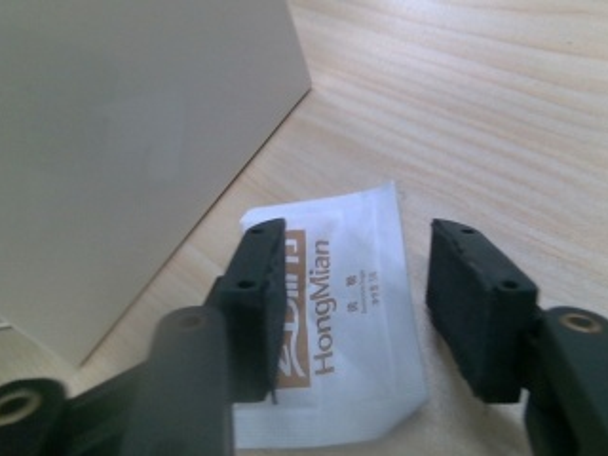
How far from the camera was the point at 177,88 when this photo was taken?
0.113 m

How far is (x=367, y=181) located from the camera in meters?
0.136

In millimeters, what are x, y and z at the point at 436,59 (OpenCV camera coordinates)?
(50, -64, 153)

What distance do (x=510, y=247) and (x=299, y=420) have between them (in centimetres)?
7.4

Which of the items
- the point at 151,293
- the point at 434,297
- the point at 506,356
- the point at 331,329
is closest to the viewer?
the point at 506,356

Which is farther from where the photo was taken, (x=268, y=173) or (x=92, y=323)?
(x=268, y=173)

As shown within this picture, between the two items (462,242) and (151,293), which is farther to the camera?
(151,293)

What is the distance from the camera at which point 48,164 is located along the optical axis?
0.095m

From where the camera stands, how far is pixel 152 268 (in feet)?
0.443

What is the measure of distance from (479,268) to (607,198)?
7.0 centimetres

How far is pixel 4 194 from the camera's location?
0.296 feet

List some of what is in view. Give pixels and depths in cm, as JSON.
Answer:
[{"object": "white sachet", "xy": [339, 322], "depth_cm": 11.4}]

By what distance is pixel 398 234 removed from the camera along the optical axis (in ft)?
0.405

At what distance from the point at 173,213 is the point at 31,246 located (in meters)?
0.041

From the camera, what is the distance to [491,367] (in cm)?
7.0

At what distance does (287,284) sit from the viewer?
0.123 metres

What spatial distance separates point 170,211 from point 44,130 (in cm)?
4.5

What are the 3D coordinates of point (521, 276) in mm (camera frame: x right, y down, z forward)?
(37, 8, 68)
